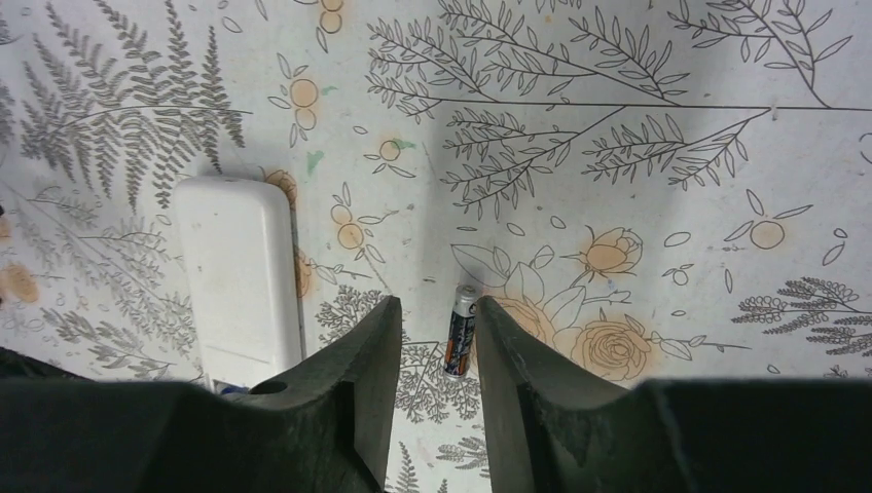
How much do the fingers need to go left or right to get in line with the battery? A rough figure will do.
It comes to 10 mm to the right.
How far forward must the end effector still travel before its fingertips draw level with the battery? A rough figure will do.
Looks like 8 mm.
